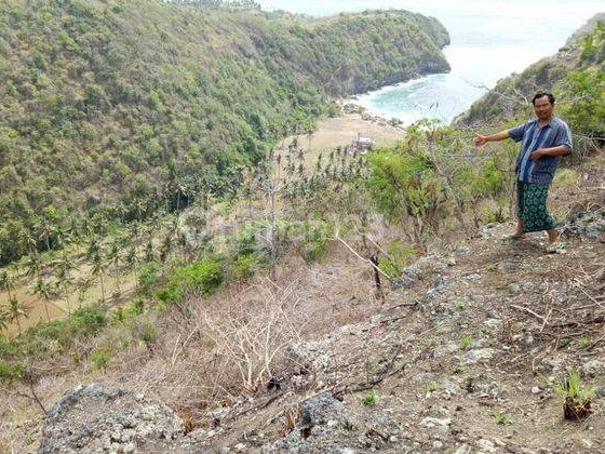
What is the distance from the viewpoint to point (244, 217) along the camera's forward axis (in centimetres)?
5050

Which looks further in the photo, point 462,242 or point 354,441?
point 462,242

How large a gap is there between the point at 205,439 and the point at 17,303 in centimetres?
3634

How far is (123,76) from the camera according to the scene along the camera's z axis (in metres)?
74.5

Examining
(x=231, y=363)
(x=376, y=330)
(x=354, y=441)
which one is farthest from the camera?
(x=231, y=363)

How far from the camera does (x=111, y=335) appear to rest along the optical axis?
23.6 m

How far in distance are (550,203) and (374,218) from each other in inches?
350

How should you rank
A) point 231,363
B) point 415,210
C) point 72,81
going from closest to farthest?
1. point 231,363
2. point 415,210
3. point 72,81

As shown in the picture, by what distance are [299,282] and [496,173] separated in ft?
17.1

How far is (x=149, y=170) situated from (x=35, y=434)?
6074 centimetres

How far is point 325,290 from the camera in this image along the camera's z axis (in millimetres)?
10535

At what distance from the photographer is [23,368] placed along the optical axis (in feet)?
72.4

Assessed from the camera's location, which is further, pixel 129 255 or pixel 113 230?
pixel 113 230

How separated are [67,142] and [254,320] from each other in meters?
62.3

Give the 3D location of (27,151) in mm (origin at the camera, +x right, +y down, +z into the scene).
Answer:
(-30893, -8439, 58502)

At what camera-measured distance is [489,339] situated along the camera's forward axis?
4.26m

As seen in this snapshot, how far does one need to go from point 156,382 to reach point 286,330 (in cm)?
183

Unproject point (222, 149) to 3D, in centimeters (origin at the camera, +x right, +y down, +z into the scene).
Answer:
(-1138, -1090, 7460)

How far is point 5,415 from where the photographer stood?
13.4 m

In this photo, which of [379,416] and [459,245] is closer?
[379,416]

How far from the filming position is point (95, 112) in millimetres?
67833

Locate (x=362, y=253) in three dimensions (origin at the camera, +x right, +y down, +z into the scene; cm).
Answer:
(154, 68, 1379)

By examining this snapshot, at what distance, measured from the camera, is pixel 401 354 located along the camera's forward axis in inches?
180
